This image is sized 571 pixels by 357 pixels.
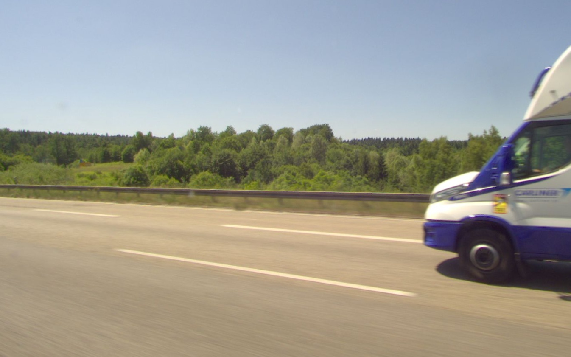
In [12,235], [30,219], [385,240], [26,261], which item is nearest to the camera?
[26,261]

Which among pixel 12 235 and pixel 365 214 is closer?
pixel 12 235

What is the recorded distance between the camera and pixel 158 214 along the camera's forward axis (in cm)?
1598

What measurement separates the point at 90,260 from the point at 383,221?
8.37m

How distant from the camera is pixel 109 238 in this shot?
10.1 meters

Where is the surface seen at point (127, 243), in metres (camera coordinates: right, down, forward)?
(-3.37, 1.33, 9.34)

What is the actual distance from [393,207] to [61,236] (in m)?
10.4

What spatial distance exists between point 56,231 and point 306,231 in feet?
21.3

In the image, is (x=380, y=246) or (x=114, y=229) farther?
(x=114, y=229)

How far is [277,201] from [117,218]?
637 centimetres

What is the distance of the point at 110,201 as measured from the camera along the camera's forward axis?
79.4 feet

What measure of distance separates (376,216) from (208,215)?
609 centimetres

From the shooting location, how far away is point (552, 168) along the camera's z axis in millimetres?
4937

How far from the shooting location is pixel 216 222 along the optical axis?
42.9 ft

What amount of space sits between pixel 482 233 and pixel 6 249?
8879 mm

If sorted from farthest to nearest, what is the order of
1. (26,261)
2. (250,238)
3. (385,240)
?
1. (250,238)
2. (385,240)
3. (26,261)

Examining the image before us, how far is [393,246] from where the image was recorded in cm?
837

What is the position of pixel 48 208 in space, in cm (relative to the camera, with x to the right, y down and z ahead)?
(-1037, 124, 1930)

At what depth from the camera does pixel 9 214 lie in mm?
16283

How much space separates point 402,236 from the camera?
964cm

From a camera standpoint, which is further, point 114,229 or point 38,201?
point 38,201

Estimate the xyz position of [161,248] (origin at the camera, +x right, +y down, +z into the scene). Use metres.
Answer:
(-2.48, 1.35, 8.72)

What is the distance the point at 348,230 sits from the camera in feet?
35.9
